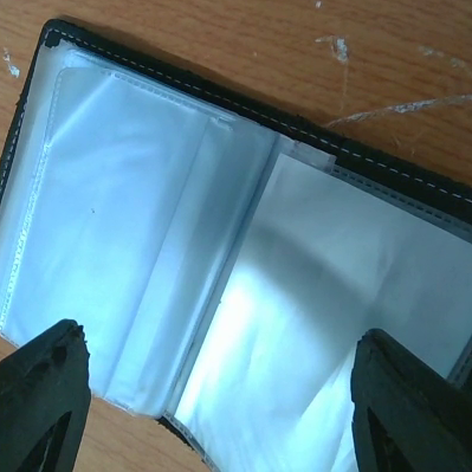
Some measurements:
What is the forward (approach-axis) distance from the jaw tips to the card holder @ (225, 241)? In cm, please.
Close to 3.5 cm.
